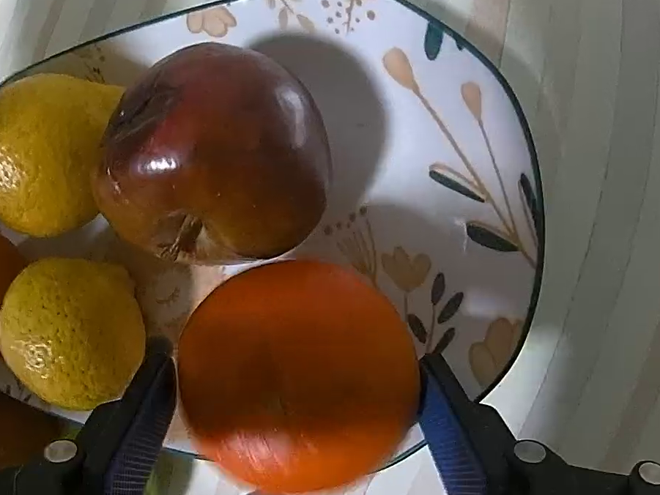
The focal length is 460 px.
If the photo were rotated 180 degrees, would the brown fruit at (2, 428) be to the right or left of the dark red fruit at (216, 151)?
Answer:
right
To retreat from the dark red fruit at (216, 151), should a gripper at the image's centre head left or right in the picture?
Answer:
right
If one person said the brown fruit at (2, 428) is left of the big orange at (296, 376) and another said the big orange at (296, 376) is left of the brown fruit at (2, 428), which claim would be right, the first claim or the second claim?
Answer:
the first claim
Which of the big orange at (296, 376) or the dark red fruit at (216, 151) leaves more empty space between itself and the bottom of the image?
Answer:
the dark red fruit
